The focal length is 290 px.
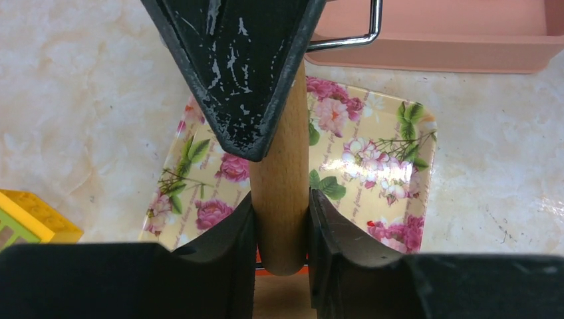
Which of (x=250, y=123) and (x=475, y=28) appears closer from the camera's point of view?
(x=250, y=123)

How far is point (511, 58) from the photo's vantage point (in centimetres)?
25.1

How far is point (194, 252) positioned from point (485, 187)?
25.9 centimetres

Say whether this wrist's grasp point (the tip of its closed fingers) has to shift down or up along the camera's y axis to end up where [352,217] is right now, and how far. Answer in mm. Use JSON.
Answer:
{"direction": "down", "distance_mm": 29}

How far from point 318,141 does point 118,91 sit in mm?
198

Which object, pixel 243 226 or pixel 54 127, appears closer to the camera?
pixel 243 226

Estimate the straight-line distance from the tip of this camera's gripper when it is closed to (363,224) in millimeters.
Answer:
112

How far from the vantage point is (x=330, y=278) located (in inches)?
2.77

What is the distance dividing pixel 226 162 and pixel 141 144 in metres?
0.082

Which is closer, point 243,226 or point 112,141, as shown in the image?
point 243,226

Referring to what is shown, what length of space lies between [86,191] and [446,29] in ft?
1.172

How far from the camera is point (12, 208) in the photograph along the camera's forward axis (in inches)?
8.55

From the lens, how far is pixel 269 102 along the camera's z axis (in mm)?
77

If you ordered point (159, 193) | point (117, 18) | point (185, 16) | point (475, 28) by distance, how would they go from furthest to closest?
point (117, 18)
point (475, 28)
point (159, 193)
point (185, 16)

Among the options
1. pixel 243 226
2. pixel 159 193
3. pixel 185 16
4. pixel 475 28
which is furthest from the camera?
pixel 475 28

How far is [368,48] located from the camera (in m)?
0.251

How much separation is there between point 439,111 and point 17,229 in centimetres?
35.8

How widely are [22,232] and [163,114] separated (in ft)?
0.453

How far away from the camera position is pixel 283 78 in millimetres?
74

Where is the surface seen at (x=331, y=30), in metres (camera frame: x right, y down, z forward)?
(0.043, -0.123, 0.272)

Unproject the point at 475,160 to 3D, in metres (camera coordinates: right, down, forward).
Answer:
(0.165, 0.001, 0.249)

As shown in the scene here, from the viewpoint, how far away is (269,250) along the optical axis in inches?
4.63

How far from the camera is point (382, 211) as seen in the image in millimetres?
238

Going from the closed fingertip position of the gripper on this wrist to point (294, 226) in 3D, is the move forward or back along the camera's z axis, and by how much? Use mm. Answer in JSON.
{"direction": "back", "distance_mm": 37}

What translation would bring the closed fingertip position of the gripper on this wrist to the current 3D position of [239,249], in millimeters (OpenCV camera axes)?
(-13, 4, -74)

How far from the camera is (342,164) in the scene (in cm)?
24.8

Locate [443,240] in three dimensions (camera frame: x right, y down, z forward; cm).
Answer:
(12.8, 6.7, 23.4)
